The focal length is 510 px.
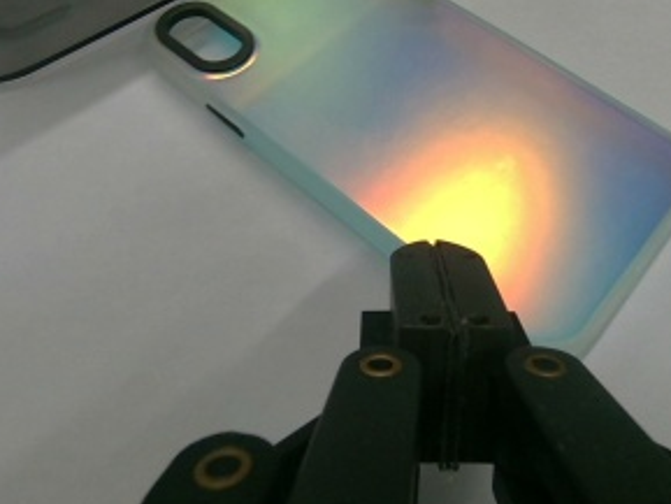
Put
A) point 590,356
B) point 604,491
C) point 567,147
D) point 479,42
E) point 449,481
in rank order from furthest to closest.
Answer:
point 479,42 → point 567,147 → point 590,356 → point 449,481 → point 604,491

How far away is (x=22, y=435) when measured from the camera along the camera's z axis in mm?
104

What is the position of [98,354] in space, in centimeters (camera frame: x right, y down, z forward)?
(-5.0, 2.2, 11.2)

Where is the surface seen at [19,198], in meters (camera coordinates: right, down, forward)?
(-0.078, -0.013, 0.133)

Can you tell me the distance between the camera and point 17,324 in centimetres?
11.6

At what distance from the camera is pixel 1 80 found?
152 mm

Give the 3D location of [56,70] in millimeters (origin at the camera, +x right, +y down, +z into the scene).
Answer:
(-81, -53, 155)

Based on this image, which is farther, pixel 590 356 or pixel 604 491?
pixel 590 356

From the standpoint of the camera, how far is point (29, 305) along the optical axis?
0.118 m

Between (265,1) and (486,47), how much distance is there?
0.240 feet

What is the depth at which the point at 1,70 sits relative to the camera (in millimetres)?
150

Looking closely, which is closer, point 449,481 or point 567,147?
point 449,481

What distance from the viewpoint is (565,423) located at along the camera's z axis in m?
0.057

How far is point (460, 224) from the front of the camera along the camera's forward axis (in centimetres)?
12.4

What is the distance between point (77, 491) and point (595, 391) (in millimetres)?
93

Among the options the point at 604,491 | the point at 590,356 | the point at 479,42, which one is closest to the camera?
the point at 604,491

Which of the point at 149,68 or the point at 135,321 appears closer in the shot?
the point at 135,321

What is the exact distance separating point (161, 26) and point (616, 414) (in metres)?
0.162

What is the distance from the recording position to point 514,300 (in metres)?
0.114

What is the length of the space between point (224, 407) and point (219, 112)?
0.268ft

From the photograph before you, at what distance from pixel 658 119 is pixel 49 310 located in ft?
0.549

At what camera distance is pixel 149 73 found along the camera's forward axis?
0.503 ft

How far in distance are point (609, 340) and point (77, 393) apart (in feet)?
0.377
